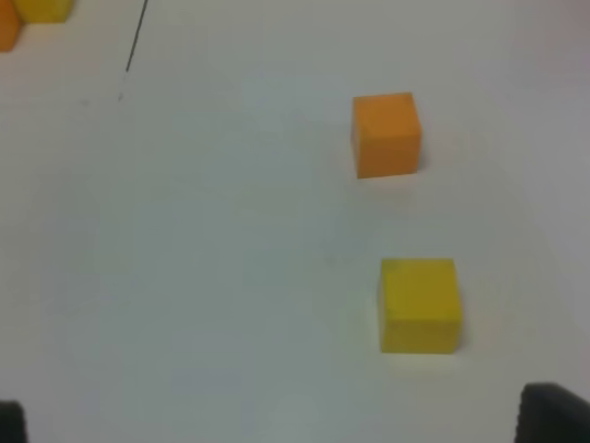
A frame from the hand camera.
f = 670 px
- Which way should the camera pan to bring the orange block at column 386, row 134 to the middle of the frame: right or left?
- Right.
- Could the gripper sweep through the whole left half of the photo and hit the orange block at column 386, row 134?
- No.
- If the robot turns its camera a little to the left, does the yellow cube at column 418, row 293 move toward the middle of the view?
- No.
